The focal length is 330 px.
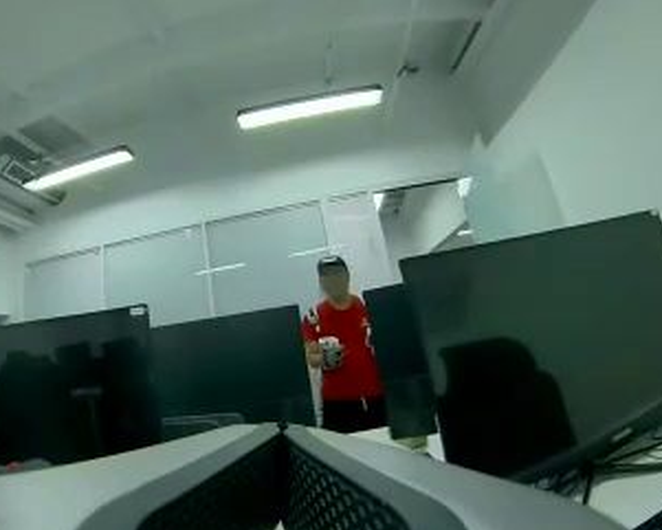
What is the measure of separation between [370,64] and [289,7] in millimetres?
1101

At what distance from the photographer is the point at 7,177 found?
7.489 ft

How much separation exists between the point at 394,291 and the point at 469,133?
3093mm

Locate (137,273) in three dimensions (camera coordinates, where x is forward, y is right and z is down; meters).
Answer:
(2.903, -1.868, 0.085)

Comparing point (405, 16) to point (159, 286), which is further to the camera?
point (159, 286)

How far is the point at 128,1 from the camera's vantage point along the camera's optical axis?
1759mm

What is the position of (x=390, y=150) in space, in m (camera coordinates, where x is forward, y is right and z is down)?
(3.181, 0.592, -1.115)

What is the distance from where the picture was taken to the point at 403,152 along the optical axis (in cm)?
317.9

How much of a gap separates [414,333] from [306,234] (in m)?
2.305

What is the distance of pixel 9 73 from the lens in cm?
184.9

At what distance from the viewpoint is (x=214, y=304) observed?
284.9 centimetres

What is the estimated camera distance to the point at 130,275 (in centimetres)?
289.9

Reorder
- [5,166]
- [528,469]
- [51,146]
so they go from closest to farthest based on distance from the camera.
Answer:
[528,469], [5,166], [51,146]

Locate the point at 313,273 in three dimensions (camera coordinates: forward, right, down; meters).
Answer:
(2.919, -0.153, 0.077)

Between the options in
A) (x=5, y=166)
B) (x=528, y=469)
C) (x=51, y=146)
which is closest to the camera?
(x=528, y=469)

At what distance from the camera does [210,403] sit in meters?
0.754

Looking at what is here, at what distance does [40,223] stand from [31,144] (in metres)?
1.179

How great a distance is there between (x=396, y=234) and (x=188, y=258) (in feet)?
6.694

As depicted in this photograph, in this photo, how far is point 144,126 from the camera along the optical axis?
10.579 feet

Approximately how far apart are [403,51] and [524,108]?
1037mm

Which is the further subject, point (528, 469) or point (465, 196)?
point (465, 196)

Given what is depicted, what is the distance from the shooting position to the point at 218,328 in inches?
31.36

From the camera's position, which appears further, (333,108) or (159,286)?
(159,286)
